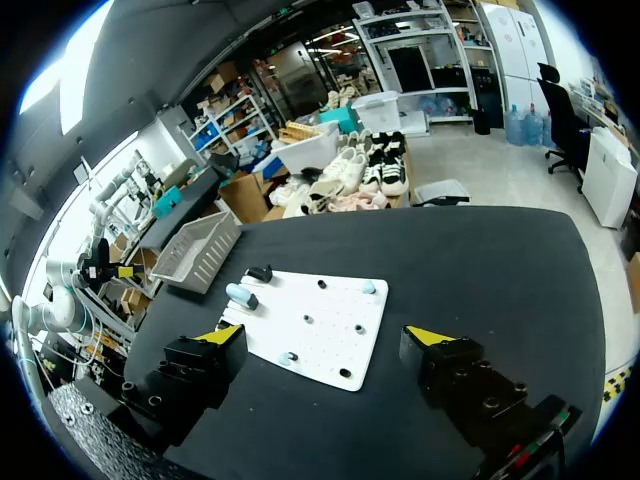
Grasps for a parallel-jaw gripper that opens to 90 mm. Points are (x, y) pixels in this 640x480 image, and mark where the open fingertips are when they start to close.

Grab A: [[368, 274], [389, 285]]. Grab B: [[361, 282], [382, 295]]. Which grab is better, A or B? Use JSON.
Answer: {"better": "B", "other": "misses"}

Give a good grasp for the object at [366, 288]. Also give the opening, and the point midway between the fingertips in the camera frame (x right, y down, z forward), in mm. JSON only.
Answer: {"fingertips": [[358, 294], [381, 283]], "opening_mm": 37, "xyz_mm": [64, 54, 289]}

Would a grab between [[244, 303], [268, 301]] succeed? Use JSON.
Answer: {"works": false, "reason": "finger_hits_object"}

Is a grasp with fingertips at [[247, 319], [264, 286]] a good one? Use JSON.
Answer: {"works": true}

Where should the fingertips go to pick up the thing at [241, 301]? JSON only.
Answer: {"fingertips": [[240, 310], [251, 289]]}

